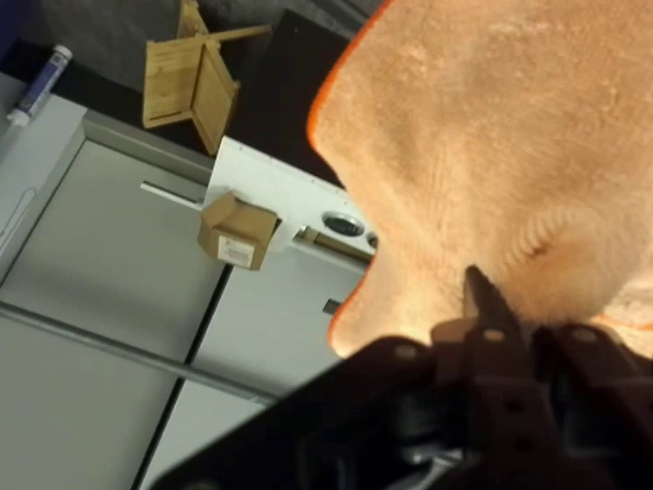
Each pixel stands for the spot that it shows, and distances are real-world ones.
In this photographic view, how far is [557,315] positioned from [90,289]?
2426mm

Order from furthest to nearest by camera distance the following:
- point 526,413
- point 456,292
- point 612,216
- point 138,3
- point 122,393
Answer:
point 122,393
point 138,3
point 456,292
point 612,216
point 526,413

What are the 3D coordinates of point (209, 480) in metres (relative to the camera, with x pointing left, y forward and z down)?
(0.016, 0.091, 0.033)

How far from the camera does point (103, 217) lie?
2475mm

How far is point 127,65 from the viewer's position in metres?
2.369

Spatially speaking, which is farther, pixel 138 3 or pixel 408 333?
pixel 138 3

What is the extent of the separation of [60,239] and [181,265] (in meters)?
0.453

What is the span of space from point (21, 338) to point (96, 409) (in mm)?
371

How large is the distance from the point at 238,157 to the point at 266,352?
0.820 m

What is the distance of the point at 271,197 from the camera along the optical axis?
1785 millimetres

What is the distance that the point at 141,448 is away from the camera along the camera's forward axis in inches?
88.49

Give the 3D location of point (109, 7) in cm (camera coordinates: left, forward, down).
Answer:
(69.3, 208.6, -76.7)

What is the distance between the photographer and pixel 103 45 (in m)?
2.296

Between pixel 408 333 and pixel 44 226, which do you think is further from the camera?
pixel 44 226

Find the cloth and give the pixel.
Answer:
(541,91)

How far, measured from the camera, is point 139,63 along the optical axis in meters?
2.330

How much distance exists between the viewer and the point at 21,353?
2.324 m

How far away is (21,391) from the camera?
2.285 m
